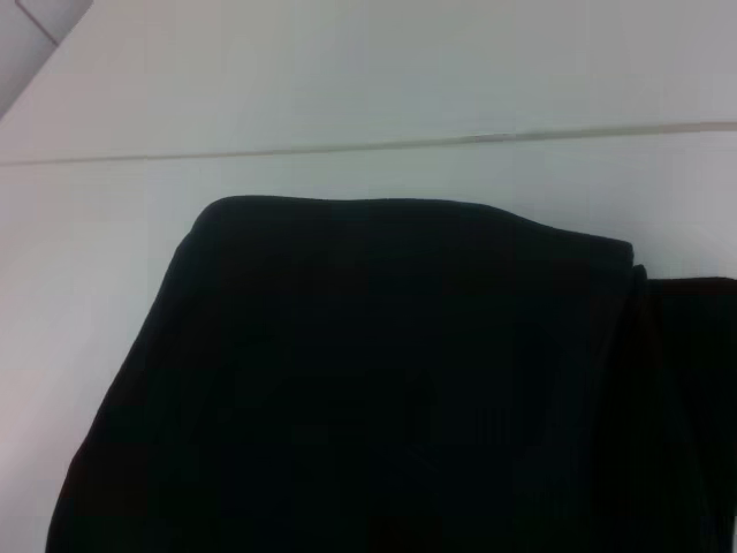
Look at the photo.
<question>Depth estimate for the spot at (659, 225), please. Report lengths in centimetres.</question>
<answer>In this image, the depth of the spot at (659, 225) is roughly 28.2 cm.</answer>
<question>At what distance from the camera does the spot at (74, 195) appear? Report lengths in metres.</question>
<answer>The camera is separated from the spot at (74, 195) by 0.539 m.</answer>
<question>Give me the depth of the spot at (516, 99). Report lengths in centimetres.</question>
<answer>The spot at (516, 99) sits 36.5 cm from the camera.</answer>
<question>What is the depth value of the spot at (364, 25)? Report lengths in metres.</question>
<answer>Along the camera's viewing axis, the spot at (364, 25) is 0.480 m out.</answer>
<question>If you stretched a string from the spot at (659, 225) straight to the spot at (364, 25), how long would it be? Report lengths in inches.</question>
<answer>From the spot at (659, 225) to the spot at (364, 25) it is 10.9 in.</answer>
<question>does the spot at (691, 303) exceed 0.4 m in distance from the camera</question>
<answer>No</answer>
